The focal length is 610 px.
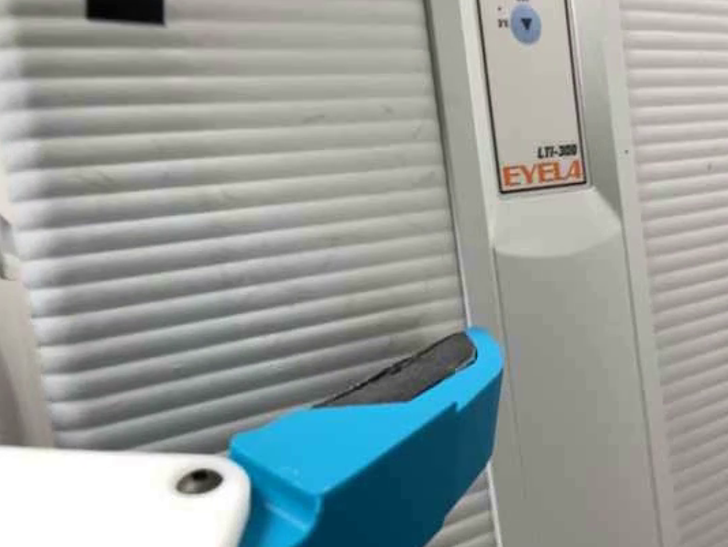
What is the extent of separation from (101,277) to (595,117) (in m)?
0.15

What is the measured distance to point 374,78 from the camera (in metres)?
0.17

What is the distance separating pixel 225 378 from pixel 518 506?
0.316ft

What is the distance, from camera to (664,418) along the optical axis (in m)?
0.20

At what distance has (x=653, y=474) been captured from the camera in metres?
0.20

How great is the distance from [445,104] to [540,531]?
13.1 centimetres

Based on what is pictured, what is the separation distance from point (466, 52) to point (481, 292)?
70 mm

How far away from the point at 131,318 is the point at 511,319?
0.10 metres

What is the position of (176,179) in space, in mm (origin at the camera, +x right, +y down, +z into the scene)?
(-45, -23, 150)

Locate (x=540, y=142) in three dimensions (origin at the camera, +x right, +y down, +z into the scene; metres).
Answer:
(0.055, -0.041, 0.188)

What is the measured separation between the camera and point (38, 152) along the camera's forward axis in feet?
0.46

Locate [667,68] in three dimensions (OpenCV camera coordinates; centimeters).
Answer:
(10.2, -6.9, 20.4)

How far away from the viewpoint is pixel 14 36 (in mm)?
138

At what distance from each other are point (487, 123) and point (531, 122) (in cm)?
1.5

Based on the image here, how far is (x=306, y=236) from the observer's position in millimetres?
162

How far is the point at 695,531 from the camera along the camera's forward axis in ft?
0.68

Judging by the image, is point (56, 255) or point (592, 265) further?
point (592, 265)

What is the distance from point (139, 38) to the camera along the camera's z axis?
0.479 feet

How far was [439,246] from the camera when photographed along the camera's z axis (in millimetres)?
175

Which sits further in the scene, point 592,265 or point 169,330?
point 592,265

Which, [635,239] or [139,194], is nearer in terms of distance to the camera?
[139,194]
